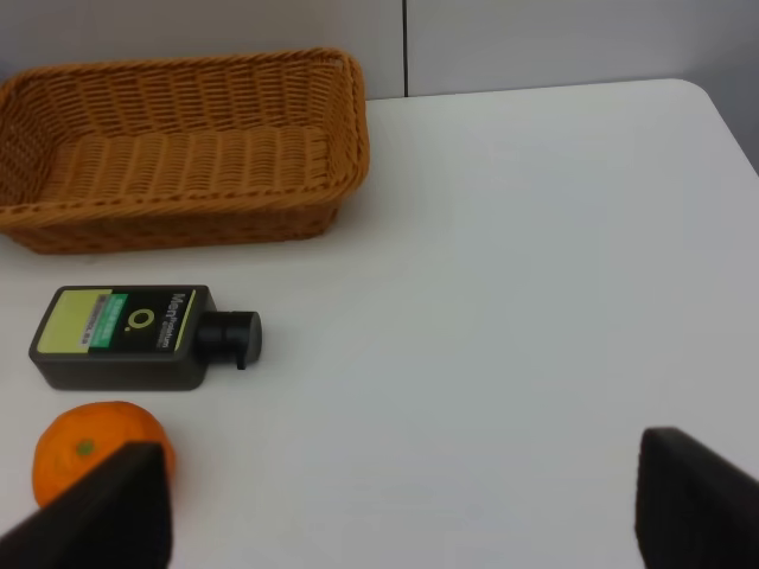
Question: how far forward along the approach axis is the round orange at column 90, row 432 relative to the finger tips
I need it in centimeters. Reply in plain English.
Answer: Estimated 21.6 cm.

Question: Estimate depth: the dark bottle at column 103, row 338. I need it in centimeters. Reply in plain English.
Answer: Approximately 42.9 cm.

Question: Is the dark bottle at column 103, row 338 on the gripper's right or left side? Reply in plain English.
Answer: Should be left.

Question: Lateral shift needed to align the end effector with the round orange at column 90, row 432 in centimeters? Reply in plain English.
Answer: Looks like 15.2 cm to the left.

